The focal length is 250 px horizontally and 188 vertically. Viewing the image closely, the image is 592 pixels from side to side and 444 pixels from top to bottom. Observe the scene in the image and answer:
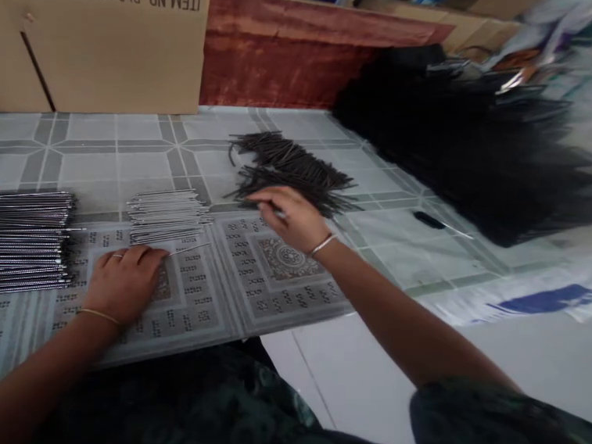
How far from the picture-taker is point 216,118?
623mm

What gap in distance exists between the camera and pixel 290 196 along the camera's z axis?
13.94 inches

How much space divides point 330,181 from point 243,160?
8.01 inches

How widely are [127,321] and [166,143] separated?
0.47 meters

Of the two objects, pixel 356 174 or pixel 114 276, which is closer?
pixel 114 276

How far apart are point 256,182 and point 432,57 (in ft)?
2.03

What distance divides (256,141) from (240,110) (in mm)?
216

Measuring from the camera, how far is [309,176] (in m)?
0.58

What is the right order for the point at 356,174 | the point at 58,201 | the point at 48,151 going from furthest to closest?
1. the point at 356,174
2. the point at 48,151
3. the point at 58,201

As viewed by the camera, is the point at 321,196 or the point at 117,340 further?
the point at 321,196

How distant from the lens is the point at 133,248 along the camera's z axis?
0.938 feet

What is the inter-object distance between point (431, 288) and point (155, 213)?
0.51m

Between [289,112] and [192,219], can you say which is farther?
[289,112]

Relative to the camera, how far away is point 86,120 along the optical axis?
0.44 m

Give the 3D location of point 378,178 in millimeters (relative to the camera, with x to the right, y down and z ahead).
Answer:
(190, -147, 710)

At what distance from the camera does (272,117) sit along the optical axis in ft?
2.37

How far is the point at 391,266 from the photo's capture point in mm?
532

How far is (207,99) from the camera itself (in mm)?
621

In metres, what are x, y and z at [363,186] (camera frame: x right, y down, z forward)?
(0.146, -0.112, 0.662)

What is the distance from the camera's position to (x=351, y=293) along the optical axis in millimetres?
359

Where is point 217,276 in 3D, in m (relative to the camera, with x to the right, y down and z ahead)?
(-0.114, 0.108, 0.363)

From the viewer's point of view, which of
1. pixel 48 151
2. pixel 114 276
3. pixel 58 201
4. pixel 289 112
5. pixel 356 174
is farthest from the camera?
pixel 289 112

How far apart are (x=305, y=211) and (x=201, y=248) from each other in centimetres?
17.7
